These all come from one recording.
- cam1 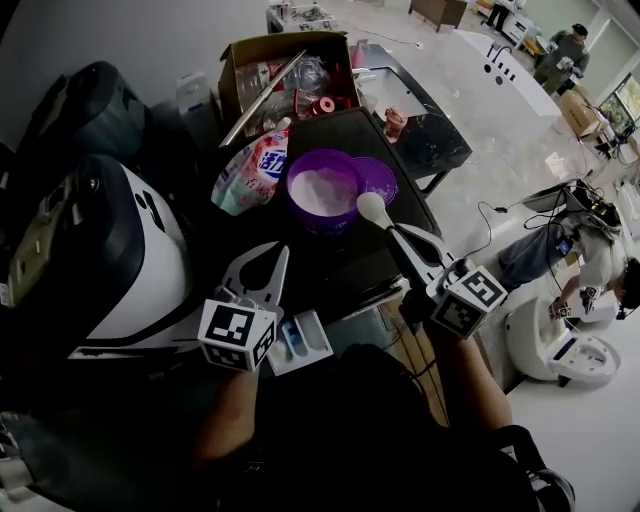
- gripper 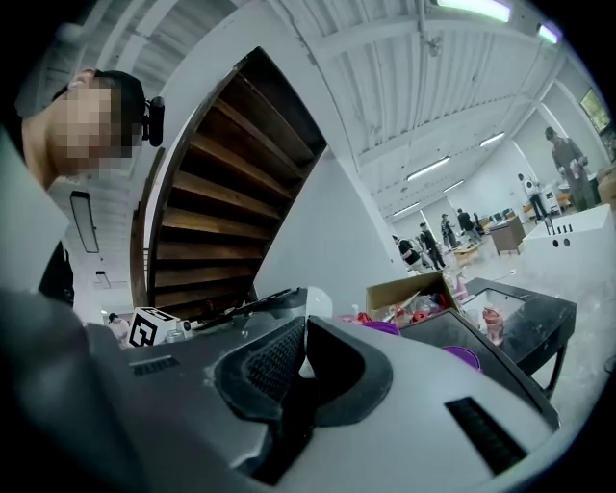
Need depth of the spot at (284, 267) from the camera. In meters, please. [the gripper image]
~1.77 m.

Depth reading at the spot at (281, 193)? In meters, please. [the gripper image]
~1.51 m.

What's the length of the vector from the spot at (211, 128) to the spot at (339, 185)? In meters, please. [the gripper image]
~1.33 m.

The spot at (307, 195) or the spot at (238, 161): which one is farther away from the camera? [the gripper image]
The spot at (307, 195).

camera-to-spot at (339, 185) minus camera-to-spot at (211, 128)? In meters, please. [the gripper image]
~0.86 m.

